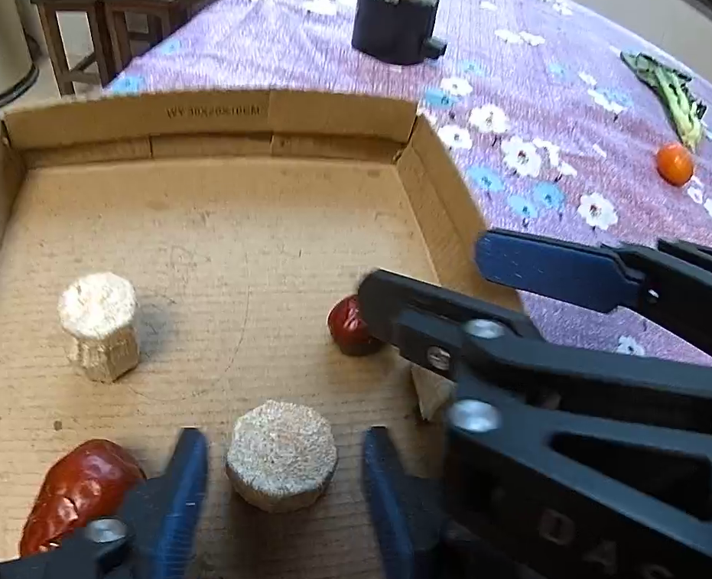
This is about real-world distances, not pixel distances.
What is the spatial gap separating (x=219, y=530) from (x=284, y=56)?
11.12 inches

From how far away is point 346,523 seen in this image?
137 mm

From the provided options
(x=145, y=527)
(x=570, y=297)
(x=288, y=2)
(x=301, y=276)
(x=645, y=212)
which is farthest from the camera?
(x=288, y=2)

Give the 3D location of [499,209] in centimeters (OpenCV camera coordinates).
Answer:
(7.8, -4.3, 24.5)

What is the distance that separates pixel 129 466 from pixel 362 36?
0.309 m

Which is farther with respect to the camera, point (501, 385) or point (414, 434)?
point (414, 434)

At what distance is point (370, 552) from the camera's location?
13.4 cm

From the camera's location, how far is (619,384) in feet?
0.218

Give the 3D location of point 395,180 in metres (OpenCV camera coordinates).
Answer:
(0.021, -0.056, 0.240)

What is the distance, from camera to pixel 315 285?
7.37 inches

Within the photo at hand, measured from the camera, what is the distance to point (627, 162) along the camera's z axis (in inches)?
11.91

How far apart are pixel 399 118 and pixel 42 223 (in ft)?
0.570

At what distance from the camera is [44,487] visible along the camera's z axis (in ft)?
0.321

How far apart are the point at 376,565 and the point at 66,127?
0.715ft

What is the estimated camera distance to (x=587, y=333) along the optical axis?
0.690 ft

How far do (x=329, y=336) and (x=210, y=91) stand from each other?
4.69 inches

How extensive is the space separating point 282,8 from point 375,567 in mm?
373

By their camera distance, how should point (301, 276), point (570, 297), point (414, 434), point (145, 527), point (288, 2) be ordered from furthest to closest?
point (288, 2) → point (301, 276) → point (414, 434) → point (570, 297) → point (145, 527)

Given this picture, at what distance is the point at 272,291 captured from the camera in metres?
0.180

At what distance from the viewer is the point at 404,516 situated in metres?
0.079

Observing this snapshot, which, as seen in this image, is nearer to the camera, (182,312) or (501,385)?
(501,385)

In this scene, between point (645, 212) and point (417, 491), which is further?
point (645, 212)

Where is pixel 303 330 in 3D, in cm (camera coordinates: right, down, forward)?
(-2.0, 1.5, 17.4)
